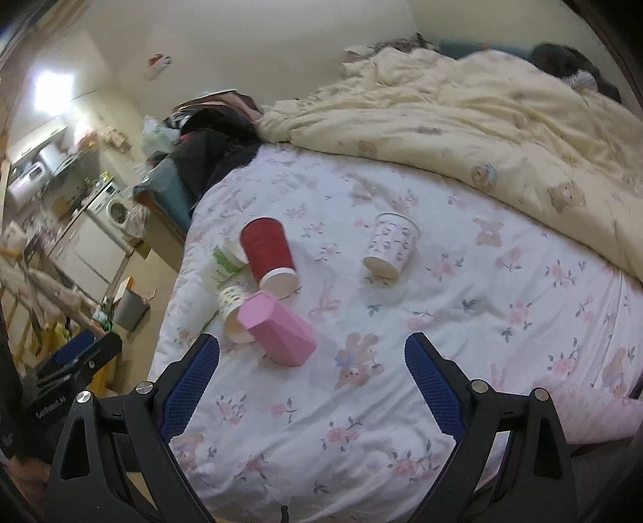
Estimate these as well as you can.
<question>Does the gap between the lens and the surface at x=365, y=272 exceed 53 cm? (Y/N)</question>
<answer>N</answer>
<question>What distance is the surface at x=433, y=326 from the camera at? Report lengths in cm. Roughly is fine.</question>
<answer>About 26 cm</answer>
<question>please estimate depth for the surface at x=184, y=116
Report lengths in cm. Roughly is fine.</question>
<answer>About 104 cm</answer>
<question>What's farther from the viewpoint: the surface at x=361, y=402 or the surface at x=410, y=247?</question>
<answer>The surface at x=410, y=247</answer>
<question>I need to know: is the surface at x=361, y=276 over 20 cm from the camera? (Y/N)</question>
<answer>Y</answer>
